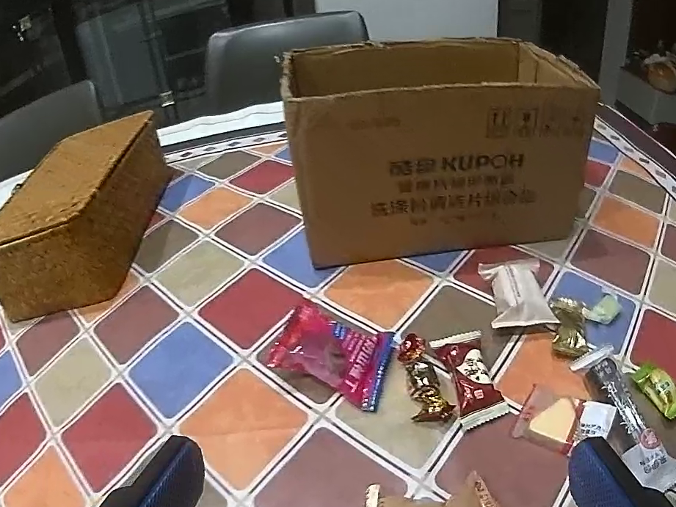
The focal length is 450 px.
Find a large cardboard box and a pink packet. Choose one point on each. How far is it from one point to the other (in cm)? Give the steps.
Large cardboard box: at (446, 143), depth ≈ 30.1 cm
Pink packet: at (348, 358), depth ≈ 27.9 cm
Difference across the image ≈ 16.2 cm
Depth difference = 30.1 - 27.9 = 2.2 cm
Distance = sqrt(difference across the image^2 + depth difference^2) = sqrt(16.2^2 + 2.2^2) = 16.3 cm
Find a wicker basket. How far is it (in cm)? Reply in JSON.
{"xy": [59, 246], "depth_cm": 31.3}
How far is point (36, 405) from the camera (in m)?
0.284
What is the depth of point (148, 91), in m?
1.360
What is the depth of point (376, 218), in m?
0.342
